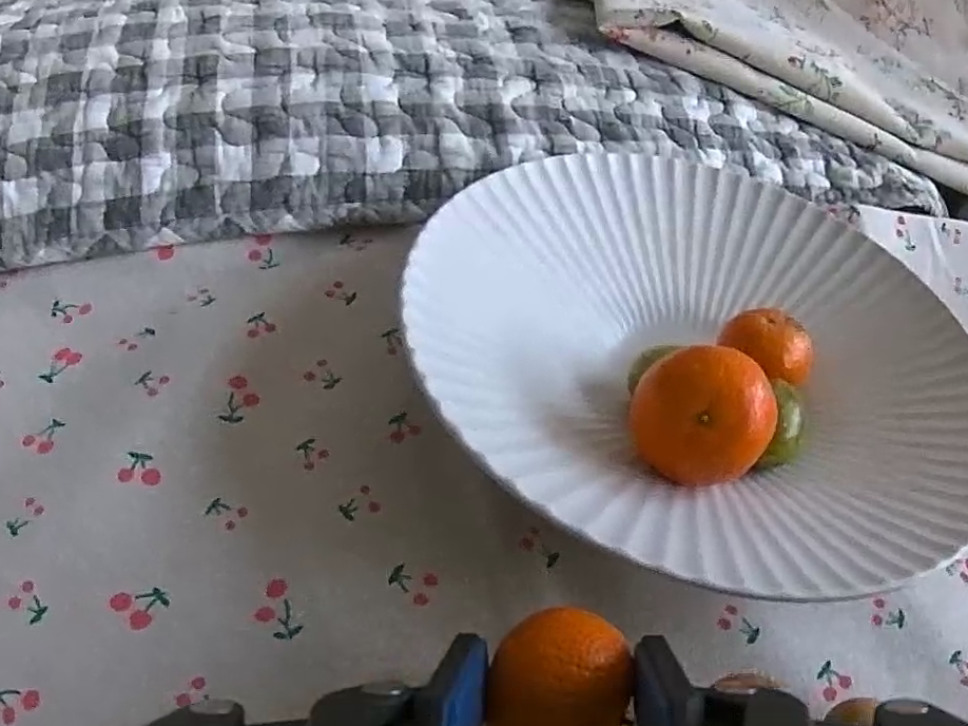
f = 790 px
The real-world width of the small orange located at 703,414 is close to 43 mm.
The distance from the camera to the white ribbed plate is 283 mm.
